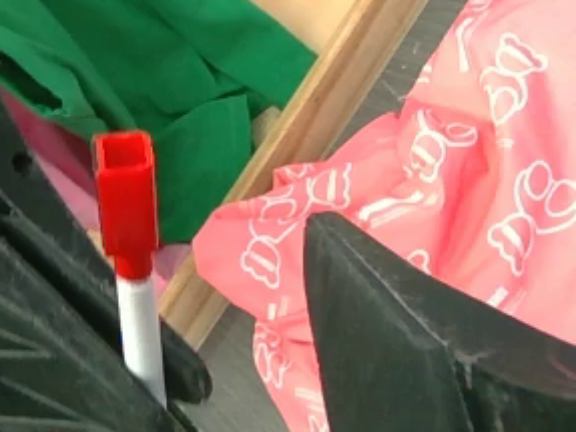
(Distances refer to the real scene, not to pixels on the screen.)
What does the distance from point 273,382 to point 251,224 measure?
102 mm

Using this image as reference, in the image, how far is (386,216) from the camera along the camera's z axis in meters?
0.475

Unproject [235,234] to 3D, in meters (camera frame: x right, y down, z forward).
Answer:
(-0.035, 0.012, 0.525)

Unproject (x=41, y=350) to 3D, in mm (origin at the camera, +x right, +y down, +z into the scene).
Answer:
(-63, 35, 200)

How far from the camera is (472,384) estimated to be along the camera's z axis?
0.255ft

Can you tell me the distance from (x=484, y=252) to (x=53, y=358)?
0.310 metres

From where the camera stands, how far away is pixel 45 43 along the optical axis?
0.502 metres

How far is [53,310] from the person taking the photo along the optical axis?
0.197 m

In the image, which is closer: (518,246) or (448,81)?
(518,246)

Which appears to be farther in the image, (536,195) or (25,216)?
(536,195)

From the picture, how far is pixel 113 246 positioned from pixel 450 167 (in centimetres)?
33.6

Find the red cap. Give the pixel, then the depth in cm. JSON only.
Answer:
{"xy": [125, 193], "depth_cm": 15.5}

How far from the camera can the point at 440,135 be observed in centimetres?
48.0

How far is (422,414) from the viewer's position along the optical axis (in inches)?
3.62

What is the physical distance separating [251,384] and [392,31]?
0.959ft

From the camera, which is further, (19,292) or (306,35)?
(306,35)

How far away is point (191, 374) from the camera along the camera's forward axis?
20.3 centimetres

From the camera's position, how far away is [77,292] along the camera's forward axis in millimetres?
207
